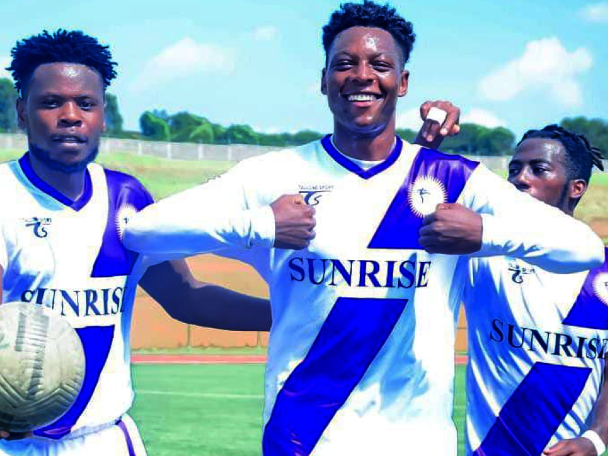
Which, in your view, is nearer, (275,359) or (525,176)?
(275,359)

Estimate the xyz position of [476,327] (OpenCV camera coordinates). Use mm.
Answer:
(920, 532, 6489)

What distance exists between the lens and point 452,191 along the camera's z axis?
16.5 feet

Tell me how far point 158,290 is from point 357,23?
158 centimetres

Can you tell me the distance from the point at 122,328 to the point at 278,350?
744 millimetres

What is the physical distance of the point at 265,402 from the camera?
515 cm

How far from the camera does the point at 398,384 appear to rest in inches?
194

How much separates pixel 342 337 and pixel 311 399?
29cm

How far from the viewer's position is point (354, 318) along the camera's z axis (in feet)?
16.0

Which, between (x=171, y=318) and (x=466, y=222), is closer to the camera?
(x=466, y=222)

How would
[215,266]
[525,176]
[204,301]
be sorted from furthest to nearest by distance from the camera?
[215,266]
[525,176]
[204,301]

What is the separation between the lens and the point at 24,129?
535 cm

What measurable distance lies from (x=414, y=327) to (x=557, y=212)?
761 millimetres

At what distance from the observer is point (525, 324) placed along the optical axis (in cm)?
640

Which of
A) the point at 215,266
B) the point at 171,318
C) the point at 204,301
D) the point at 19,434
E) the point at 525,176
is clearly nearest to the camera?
the point at 19,434

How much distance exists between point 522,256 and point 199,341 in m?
20.8

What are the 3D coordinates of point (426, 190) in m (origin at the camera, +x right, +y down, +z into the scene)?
(0.51, -0.15, 5.01)

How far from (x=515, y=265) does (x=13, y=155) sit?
2316 inches

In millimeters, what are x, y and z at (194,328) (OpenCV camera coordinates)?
(-2296, 2112, 25317)

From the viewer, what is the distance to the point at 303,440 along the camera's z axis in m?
4.92

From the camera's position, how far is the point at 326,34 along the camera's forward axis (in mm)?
5249

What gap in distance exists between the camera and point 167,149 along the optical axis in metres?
68.1

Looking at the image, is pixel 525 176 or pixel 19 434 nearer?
pixel 19 434
